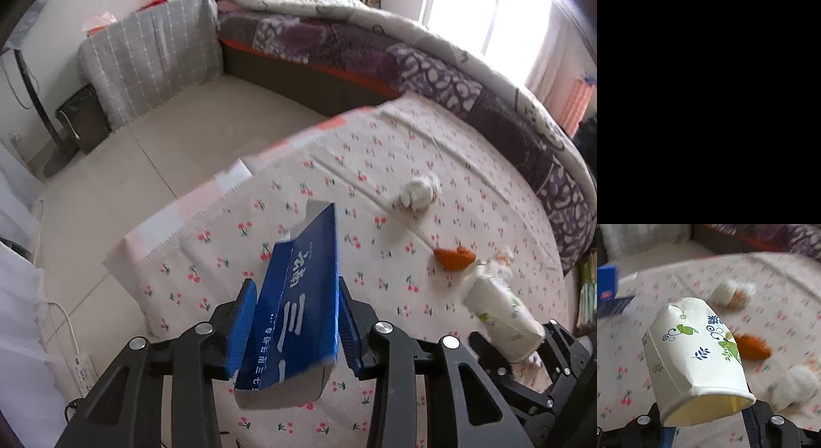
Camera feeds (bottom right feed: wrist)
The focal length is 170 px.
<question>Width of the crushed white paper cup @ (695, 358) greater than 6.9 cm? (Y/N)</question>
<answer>N</answer>
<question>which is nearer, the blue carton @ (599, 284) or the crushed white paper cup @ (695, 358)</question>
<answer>The crushed white paper cup is closer.</answer>
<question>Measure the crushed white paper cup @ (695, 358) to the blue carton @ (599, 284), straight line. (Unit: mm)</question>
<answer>Around 162 mm, point to point.</answer>
